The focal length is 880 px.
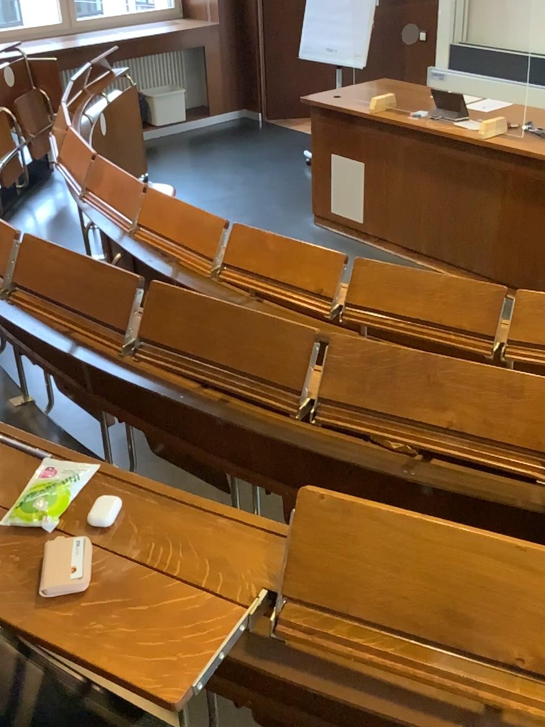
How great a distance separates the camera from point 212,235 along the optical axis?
3.34 meters

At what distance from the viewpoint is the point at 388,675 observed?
121cm

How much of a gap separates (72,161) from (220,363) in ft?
7.84

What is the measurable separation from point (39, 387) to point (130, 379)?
3.84 feet

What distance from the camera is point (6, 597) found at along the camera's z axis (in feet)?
4.31

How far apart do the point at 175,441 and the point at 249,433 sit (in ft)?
1.58

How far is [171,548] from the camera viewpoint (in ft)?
4.53

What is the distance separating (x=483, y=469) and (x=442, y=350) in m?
0.88

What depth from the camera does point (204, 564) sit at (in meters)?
1.35

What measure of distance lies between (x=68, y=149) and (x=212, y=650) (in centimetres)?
356

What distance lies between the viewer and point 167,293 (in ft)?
7.91

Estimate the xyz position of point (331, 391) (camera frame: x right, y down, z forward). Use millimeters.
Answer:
(139, 67, 2058)

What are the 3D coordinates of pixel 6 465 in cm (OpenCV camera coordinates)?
(-47, 18, 159)

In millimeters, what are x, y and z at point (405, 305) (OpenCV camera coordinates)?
(434, -189, 2845)

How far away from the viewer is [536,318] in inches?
103

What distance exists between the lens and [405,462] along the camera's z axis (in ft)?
6.89

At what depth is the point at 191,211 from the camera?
3.43 metres

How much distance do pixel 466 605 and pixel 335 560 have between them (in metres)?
0.19
